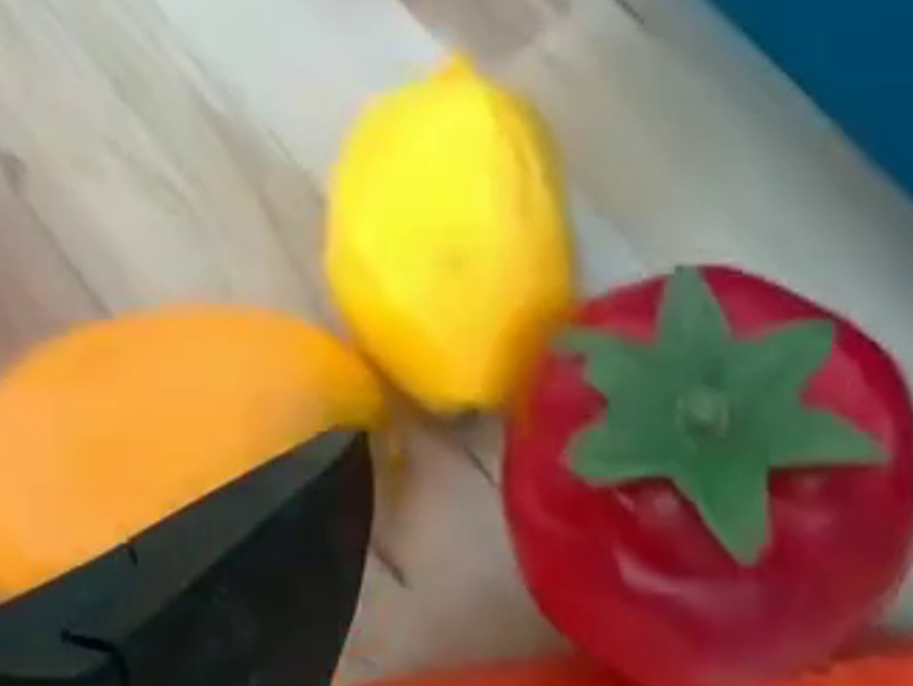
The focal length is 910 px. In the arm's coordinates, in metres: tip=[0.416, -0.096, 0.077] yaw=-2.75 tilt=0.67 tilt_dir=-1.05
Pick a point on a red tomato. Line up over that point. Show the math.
Red tomato: pixel (709, 471)
Spot straight below the gripper: (667, 486)
Gap right in the image ≈ 0.006 m
Gap up in the image ≈ 0.002 m
Image right, in the arm's axes = (cos(yaw), sin(yaw)) = (cos(-2.75), sin(-2.75)) = (-0.924, -0.382)
Image up, in the arm's axes = (-sin(yaw), cos(yaw)) = (0.382, -0.924)
Move = gap right * image right + gap up * image up = 0.006 * (-0.924, -0.382) + 0.002 * (0.382, -0.924) = (-0.005, -0.004) m
Target = tip + move = (0.416, -0.096) + (-0.005, -0.004) = (0.411, -0.100) m
Length of the move = sqrt((-0.005)^2 + (-0.004)^2) = 0.006 m
Lined up before the move (within 0.02 m)? 0.006 < 0.02, so yes
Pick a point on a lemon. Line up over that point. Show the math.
Lemon: pixel (446, 228)
Spot straight below the gripper: (667, 486)
Gap right in the image ≈ -0.036 m
Gap up in the image ≈ 0.046 m
Image right, in the arm's axes = (cos(yaw), sin(yaw)) = (cos(-2.75), sin(-2.75)) = (-0.924, -0.382)
Image up, in the arm's axes = (-sin(yaw), cos(yaw)) = (0.382, -0.924)
Move = gap right * image right + gap up * image up = -0.036 * (-0.924, -0.382) + 0.046 * (0.382, -0.924) = (0.051, -0.029) m
Target = tip + move = (0.416, -0.096) + (0.051, -0.029) = (0.467, -0.125) m
Length of the move = sqrt(0.051^2 + (-0.029)^2) = 0.059 m
Lined up before the move (within 0.02 m)? 0.059 >= 0.02, so no
